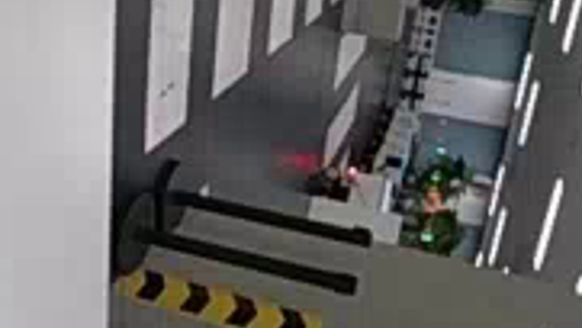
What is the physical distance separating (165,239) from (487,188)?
12.522 meters

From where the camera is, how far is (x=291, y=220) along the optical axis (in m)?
2.950

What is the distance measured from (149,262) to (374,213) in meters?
4.233

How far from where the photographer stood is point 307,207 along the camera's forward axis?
6.759m

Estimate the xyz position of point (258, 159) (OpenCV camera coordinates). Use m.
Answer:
(-0.215, -0.035, 4.521)

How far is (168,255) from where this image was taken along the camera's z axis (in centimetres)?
286.1

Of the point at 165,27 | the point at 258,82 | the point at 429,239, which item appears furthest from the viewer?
the point at 429,239

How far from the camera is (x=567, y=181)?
838.5 cm

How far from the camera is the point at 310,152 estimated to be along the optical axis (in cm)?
641.0

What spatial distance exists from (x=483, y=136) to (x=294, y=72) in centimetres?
1048.2

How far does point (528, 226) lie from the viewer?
10.231m

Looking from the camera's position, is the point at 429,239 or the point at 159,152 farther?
the point at 429,239

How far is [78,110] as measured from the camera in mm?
616

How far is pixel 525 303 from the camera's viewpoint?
2.965 meters

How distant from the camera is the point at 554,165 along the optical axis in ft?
30.448

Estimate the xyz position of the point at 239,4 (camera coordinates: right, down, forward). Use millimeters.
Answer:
(-260, -796, 3435)

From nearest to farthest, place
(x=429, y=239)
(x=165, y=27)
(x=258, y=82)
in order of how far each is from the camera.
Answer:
1. (x=165, y=27)
2. (x=258, y=82)
3. (x=429, y=239)

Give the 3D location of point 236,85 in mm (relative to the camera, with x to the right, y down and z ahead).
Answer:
(-295, -421, 3683)

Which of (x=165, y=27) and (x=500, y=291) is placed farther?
(x=500, y=291)

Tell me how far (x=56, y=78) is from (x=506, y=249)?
38.518 feet

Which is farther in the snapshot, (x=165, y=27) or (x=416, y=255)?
(x=416, y=255)

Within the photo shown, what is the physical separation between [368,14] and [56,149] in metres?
6.341

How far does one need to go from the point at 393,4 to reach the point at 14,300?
651.9 centimetres
